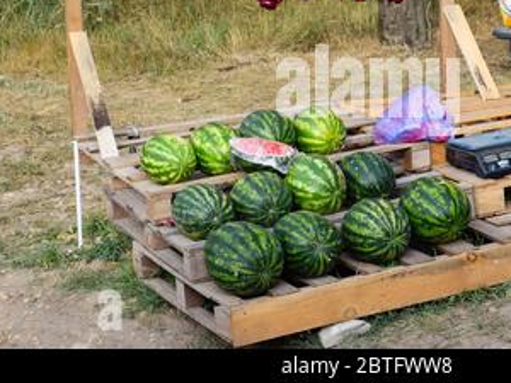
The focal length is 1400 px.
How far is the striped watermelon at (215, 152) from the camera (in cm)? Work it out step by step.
Edges: (212, 122), (212, 175)
Actual size ≈ 26.2 cm
Size in the image = 175 - 122 = 53 px
Depth = focal length * actual size / size in the image = 1400 * 26.2 / 53 = 692.1 cm
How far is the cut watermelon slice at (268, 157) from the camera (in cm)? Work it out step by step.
Edges: (229, 143), (291, 160)
Actual size ≈ 31.1 cm
Size in the image = sqrt((291 - 229)^2 + (160 - 143)^2) = 64 px
Depth = focal length * actual size / size in the image = 1400 * 31.1 / 64 = 680.3 cm
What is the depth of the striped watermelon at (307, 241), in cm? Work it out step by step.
Edges: (307, 211), (307, 279)
Actual size ≈ 29.8 cm
Size in the image = 279 - 211 = 68 px
Depth = focal length * actual size / size in the image = 1400 * 29.8 / 68 = 613.5 cm
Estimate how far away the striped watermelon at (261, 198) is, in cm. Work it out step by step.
Edges: (230, 197), (293, 197)
Actual size ≈ 29.0 cm
Size in the image = 293 - 230 = 63 px
Depth = focal length * actual size / size in the image = 1400 * 29.0 / 63 = 644.4 cm
